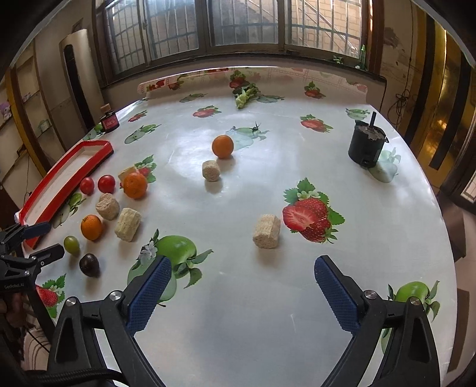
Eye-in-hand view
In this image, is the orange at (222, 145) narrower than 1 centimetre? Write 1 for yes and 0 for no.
0
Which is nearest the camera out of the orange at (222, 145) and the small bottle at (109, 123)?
orange
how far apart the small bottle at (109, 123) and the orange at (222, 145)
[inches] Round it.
18
